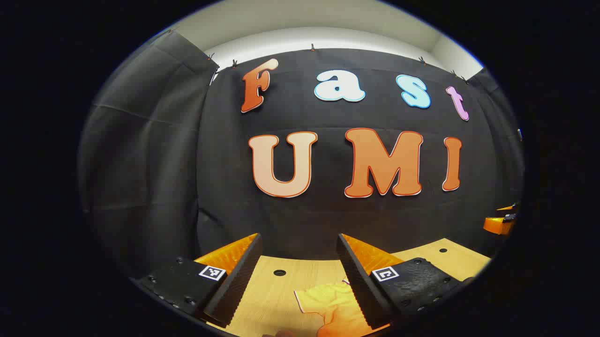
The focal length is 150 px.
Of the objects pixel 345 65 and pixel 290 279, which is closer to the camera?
pixel 290 279

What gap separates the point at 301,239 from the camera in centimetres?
66.1

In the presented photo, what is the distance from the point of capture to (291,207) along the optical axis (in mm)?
660

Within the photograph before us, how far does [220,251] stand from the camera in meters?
0.096

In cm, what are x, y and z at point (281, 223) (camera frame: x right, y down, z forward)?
(-8.8, 28.0, 67.2)

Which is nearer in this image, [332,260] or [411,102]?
[411,102]

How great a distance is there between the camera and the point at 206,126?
0.670 meters

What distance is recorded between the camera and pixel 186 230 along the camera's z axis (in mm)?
524

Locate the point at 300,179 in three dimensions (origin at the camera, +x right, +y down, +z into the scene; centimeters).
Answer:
(-0.1, 3.8, 64.4)

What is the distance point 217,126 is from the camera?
2.228 ft

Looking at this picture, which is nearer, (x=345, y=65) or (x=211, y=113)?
(x=345, y=65)

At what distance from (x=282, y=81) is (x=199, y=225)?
977 mm

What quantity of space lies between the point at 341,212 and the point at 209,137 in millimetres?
775

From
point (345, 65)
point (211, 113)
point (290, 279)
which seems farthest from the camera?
point (211, 113)

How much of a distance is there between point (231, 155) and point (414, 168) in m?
0.842

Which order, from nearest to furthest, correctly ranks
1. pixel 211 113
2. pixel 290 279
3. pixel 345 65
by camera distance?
pixel 290 279 → pixel 345 65 → pixel 211 113

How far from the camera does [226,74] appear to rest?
0.700 meters

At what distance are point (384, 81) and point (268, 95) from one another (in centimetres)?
60.6

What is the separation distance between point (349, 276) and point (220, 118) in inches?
34.41

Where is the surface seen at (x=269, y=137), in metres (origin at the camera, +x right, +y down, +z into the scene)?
(-0.143, -0.183, 0.673)

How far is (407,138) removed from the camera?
0.497 meters

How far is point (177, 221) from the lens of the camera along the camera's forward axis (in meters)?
0.490

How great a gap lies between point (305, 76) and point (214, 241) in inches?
43.64
